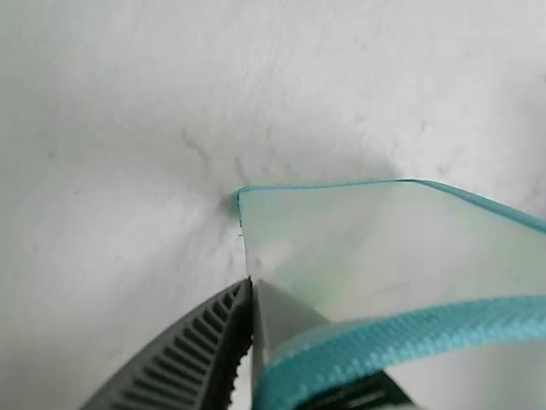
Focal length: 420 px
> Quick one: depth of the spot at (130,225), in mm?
276mm
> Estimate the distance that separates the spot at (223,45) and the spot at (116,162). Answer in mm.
107mm
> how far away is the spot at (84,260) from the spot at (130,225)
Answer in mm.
37mm
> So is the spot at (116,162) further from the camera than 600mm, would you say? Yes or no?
no
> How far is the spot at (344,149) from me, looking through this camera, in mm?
280mm
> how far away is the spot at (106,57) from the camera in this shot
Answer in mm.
289mm
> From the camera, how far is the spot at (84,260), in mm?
274mm
